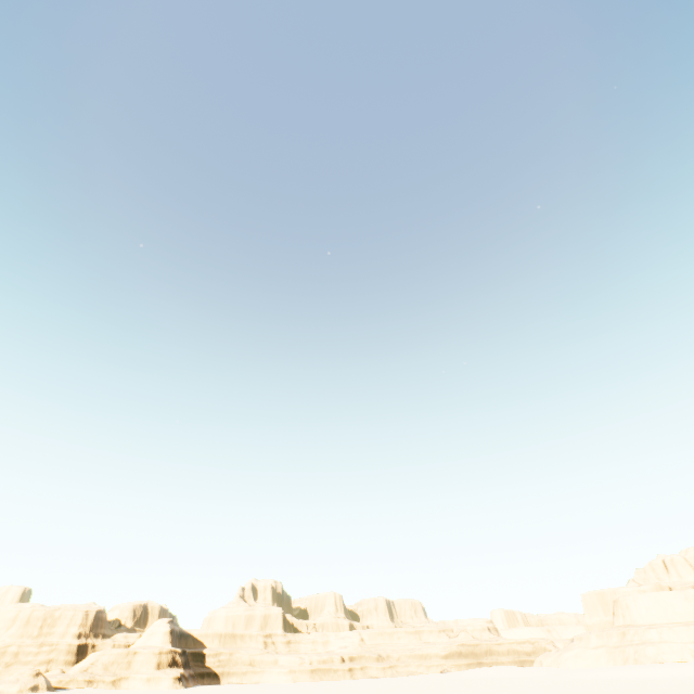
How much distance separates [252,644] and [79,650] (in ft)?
109

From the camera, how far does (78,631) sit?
70.5 m

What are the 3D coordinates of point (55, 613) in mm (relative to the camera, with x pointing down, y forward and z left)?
(54998, 71688, 60150)

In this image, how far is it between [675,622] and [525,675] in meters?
25.7

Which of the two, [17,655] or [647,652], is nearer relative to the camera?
[647,652]

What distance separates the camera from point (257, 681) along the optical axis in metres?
66.8

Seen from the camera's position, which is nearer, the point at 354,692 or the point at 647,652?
the point at 354,692

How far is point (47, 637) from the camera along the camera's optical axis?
224 feet

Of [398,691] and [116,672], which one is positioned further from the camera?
[116,672]

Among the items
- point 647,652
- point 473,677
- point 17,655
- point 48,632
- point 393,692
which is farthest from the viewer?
point 48,632

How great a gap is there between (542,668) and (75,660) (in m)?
86.4

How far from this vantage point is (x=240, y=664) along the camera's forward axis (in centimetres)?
6981

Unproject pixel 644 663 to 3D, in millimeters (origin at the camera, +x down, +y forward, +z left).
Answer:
(45689, 50156, -43025)

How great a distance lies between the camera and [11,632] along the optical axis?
6762cm

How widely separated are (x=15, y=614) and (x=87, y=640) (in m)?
16.8

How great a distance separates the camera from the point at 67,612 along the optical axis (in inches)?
2844

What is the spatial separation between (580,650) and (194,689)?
6428 centimetres

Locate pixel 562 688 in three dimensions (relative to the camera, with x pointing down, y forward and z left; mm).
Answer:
(32801, 33375, -20703)

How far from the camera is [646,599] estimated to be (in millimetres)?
60125

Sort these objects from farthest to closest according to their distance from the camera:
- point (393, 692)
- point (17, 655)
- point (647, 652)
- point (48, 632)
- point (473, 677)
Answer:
point (48, 632) → point (17, 655) → point (473, 677) → point (647, 652) → point (393, 692)

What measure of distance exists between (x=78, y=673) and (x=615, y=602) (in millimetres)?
88667

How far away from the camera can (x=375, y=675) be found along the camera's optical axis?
7088cm

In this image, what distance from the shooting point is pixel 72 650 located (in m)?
67.5
